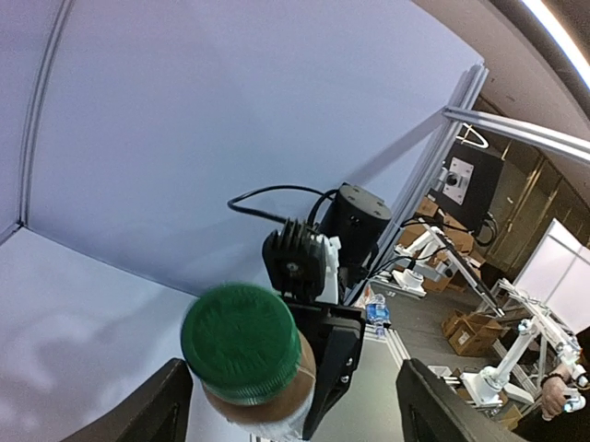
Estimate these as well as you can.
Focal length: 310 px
Q: Which of the two, the spot at pixel (247, 232) or the spot at pixel (176, 389), is further from the camera?
(A) the spot at pixel (176, 389)
(B) the spot at pixel (247, 232)
A: (B)
Q: What depth does the camera see the spot at pixel (315, 16) at?
(A) 24.2 inches
(B) 12.8 inches
A: (A)
Q: i need the depth for the spot at pixel (561, 240)
(A) 104.9 inches
(B) 36.1 inches
(C) 51.5 inches
(D) 73.5 inches
A: (A)
Q: Which sits in front relative to the camera, the spot at pixel (76, 339) or the spot at pixel (459, 205)?
(A) the spot at pixel (76, 339)
(B) the spot at pixel (459, 205)
A: (A)
Q: Say the depth of the spot at pixel (310, 331).
(A) 13.7 inches
(B) 8.5 inches
(C) 22.0 inches
A: (B)
Q: In the actual world, the spot at pixel (310, 331) is how far from the spot at pixel (176, 389)?
(A) 11.4 inches
(B) 5.9 inches
(C) 22.2 inches
(D) 43.3 inches
A: (B)
